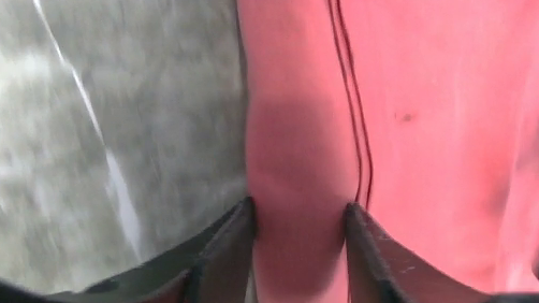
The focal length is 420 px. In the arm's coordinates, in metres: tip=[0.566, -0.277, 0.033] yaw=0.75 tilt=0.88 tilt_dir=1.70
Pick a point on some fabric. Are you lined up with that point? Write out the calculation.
Fabric: pixel (410, 28)
Going straight down, the gripper lands at: (288, 205)
Offset right in the picture: about 0.059 m
Offset up in the picture: about 0.066 m
Picture right, in the arm's axes = (cos(yaw), sin(yaw)) = (cos(0.75), sin(0.75)) = (0.732, 0.682)
Picture up, in the arm's axes = (-sin(yaw), cos(yaw)) = (-0.682, 0.732)
Move = offset right * picture right + offset up * picture up = 0.059 * (0.732, 0.682) + 0.066 * (-0.682, 0.732) = (-0.002, 0.089) m
New position = tip + move = (0.566, -0.277) + (-0.002, 0.089) = (0.564, -0.188) m
Distance to move = sqrt((-0.002)^2 + 0.089^2) = 0.089 m
Lined up (within 0.02 m)? 0.089 >= 0.02, so no
